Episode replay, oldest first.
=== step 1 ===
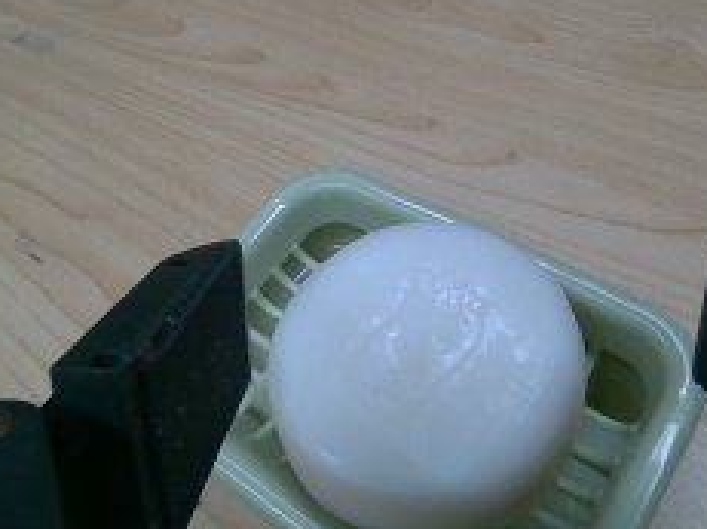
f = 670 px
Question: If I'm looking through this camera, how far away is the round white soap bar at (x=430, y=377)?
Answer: around 12.8 cm

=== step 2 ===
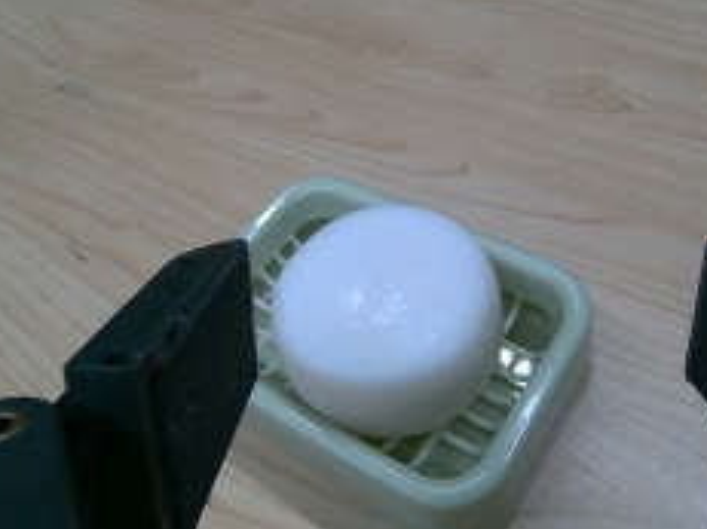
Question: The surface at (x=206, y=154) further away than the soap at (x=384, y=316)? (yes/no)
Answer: yes

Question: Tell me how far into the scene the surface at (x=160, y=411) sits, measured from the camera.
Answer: around 7.3 cm

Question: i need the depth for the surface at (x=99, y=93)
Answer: around 37.1 cm

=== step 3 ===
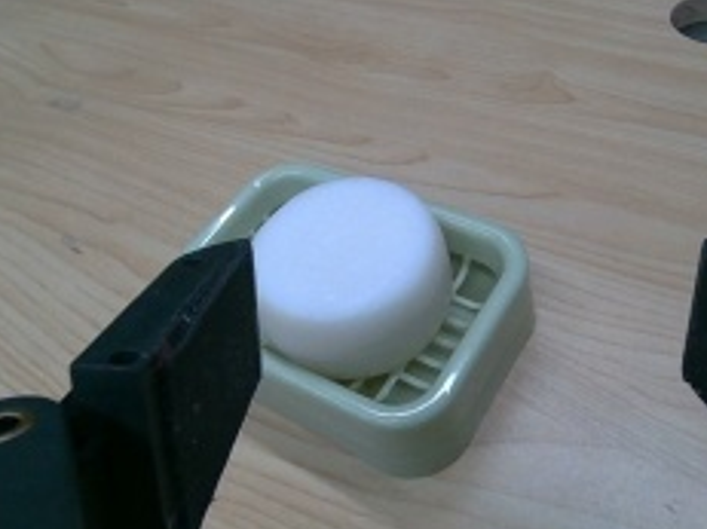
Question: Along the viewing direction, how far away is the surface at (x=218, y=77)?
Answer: around 39.2 cm

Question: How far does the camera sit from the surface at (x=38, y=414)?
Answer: around 7.0 cm

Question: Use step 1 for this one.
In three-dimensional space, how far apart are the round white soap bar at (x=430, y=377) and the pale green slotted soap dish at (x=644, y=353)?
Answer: around 5.3 cm

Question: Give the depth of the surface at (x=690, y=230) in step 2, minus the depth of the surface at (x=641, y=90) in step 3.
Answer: -7.0 cm

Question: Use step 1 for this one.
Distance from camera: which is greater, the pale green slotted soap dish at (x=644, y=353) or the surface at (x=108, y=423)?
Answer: the pale green slotted soap dish at (x=644, y=353)

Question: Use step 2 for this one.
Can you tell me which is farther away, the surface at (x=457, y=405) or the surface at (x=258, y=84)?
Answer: the surface at (x=258, y=84)

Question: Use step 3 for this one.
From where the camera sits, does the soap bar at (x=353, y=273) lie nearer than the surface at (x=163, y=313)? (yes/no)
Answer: no

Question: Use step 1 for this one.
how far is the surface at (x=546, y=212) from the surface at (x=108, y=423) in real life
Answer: around 16.4 cm

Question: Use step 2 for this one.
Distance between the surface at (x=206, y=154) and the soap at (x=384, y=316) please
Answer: around 17.4 cm

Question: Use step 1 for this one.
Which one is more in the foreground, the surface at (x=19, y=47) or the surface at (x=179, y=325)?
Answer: the surface at (x=179, y=325)

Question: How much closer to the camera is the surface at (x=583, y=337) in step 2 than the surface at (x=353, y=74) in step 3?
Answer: 18.0 cm

